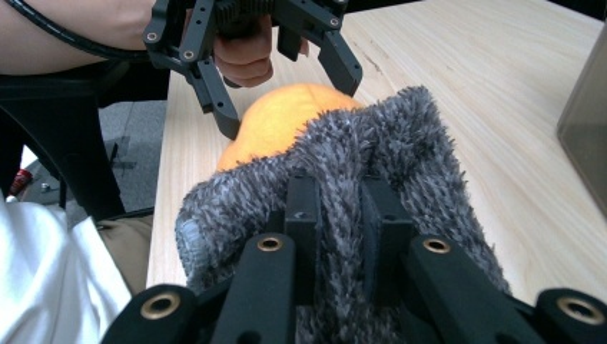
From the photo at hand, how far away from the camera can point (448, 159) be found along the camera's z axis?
3.54 inches

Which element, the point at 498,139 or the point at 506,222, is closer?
the point at 506,222

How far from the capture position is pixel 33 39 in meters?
0.300

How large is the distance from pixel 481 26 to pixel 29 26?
0.554 metres

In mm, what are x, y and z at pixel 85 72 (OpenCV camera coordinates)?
(-239, -109, 339)

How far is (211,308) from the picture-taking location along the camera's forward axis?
65mm

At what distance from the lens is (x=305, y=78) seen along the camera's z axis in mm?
393

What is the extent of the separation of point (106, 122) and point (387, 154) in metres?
1.784

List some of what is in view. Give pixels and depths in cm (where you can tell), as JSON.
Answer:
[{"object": "ball", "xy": [279, 122]}, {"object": "grey fuzzy cloth", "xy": [387, 135], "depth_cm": 9.1}]

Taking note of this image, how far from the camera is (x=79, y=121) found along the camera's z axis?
1.302 feet

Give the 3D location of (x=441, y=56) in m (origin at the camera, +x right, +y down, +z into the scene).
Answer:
(0.181, -0.150, 0.405)

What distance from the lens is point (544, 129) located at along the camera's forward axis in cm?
29.1

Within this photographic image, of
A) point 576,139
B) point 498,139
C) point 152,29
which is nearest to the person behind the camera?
point 152,29

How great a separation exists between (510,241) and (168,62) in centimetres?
25.1

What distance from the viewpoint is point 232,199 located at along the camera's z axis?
0.086m

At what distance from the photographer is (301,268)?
0.072 metres

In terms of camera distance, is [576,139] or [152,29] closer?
[152,29]

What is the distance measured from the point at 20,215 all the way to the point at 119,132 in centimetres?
132.6
